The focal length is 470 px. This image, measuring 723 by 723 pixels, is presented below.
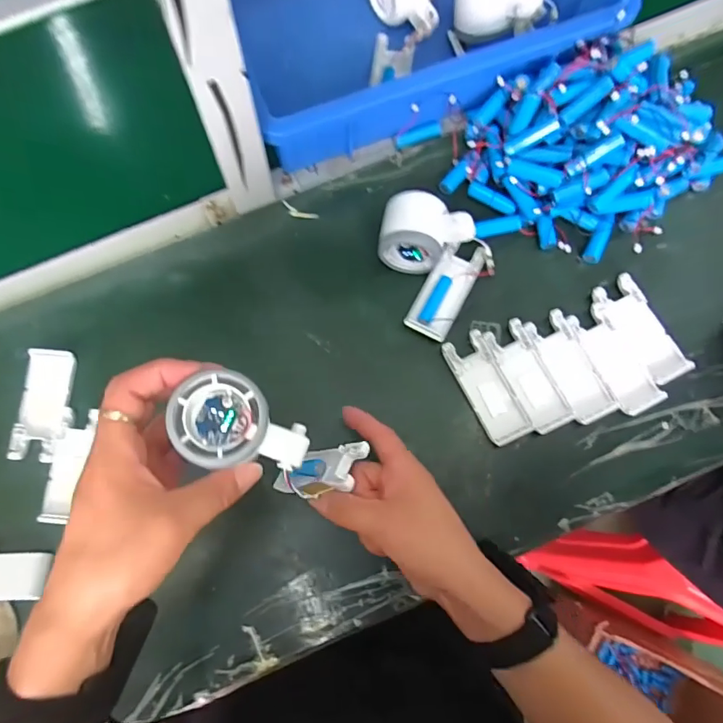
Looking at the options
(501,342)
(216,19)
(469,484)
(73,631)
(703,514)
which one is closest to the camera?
(73,631)

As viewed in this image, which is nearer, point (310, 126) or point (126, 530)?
point (126, 530)

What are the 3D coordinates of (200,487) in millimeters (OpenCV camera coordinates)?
(-90, 71, 254)

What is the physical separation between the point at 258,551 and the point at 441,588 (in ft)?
0.885

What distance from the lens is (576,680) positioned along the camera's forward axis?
0.322m

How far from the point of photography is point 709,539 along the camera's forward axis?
589mm

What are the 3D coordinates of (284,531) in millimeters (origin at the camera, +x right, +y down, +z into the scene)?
(-89, 199, 528)

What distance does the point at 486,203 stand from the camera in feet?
1.647

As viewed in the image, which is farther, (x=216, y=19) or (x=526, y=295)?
(x=526, y=295)

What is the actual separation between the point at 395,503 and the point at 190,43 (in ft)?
1.088

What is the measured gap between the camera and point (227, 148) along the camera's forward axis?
1.324ft

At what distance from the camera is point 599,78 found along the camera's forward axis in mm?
470

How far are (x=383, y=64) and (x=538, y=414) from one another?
40.0cm

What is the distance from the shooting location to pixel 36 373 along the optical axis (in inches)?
17.09

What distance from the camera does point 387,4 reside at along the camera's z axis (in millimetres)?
550

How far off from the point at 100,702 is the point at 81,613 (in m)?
0.071

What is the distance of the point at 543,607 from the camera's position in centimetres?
32.5

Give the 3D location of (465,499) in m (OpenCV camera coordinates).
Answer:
(0.092, 0.124, 0.416)

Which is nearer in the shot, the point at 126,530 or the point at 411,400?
the point at 126,530

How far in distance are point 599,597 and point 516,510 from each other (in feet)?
2.542

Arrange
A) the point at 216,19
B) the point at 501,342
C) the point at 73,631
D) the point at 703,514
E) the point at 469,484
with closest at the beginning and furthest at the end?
the point at 73,631
the point at 216,19
the point at 469,484
the point at 501,342
the point at 703,514

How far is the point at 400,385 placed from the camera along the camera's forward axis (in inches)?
17.37

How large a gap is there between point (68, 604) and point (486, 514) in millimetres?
321
